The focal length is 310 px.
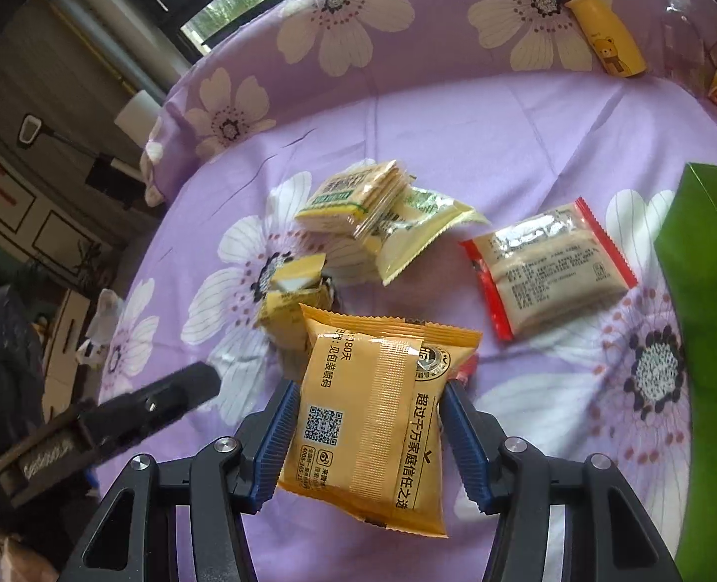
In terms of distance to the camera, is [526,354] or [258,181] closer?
[526,354]

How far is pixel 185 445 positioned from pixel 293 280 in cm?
18.8

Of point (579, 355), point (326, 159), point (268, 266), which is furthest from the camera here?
point (326, 159)

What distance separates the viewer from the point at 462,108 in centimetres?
27.1

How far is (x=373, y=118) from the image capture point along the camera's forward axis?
1.069ft

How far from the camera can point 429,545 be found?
0.113m

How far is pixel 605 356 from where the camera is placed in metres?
0.119

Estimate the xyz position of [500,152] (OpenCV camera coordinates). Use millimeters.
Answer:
(117, -117, 219)

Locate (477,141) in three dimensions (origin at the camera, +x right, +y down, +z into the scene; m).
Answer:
(0.105, -0.136, 0.237)

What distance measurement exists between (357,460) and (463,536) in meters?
0.085

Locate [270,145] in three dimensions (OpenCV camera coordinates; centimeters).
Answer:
(-12.6, -20.6, 38.9)

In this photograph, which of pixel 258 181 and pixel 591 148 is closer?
pixel 591 148

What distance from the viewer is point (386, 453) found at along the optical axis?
3.58 inches

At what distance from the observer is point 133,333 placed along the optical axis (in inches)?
13.54

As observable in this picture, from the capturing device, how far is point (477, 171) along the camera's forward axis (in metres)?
0.219

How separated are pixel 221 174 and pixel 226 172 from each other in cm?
1.5

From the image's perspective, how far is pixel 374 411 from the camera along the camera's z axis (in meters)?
0.100

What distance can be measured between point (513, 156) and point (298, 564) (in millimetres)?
332

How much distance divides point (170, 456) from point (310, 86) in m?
0.537

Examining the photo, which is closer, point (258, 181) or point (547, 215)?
point (547, 215)

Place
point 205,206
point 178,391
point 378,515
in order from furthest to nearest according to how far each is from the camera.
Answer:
1. point 205,206
2. point 178,391
3. point 378,515

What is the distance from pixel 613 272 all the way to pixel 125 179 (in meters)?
1.505

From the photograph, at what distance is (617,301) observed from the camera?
12.9cm
